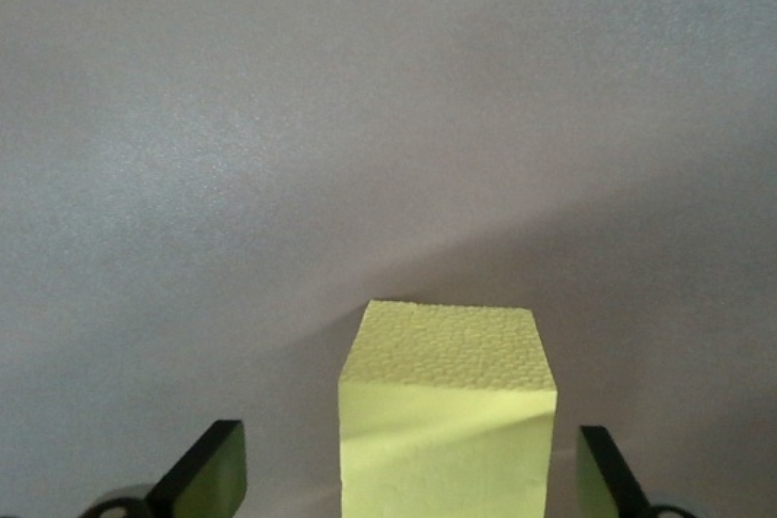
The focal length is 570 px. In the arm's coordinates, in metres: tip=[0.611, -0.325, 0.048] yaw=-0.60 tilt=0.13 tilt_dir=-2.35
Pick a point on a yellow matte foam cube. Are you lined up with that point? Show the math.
Yellow matte foam cube: at (447, 387)
Where the gripper would land: (411, 455)
Offset right in the picture ≈ 0.011 m
Offset up in the picture ≈ 0.025 m
Picture right, in the arm's axes = (cos(yaw), sin(yaw)) = (cos(-0.60), sin(-0.60)) = (0.825, -0.565)
Picture up, in the arm's axes = (-sin(yaw), cos(yaw)) = (0.565, 0.825)
Move = offset right * picture right + offset up * picture up = 0.011 * (0.825, -0.565) + 0.025 * (0.565, 0.825) = (0.023, 0.014) m
New position = tip + move = (0.611, -0.325) + (0.023, 0.014) = (0.634, -0.311) m
Distance to move = sqrt(0.023^2 + 0.014^2) = 0.027 m
Lined up (within 0.02 m)? 0.027 >= 0.02, so no
